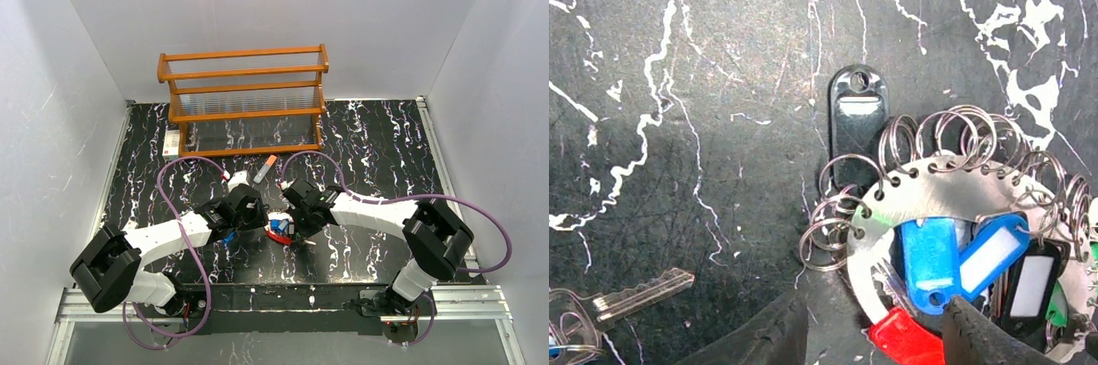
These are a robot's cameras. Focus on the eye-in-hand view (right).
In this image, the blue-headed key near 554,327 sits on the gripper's left.
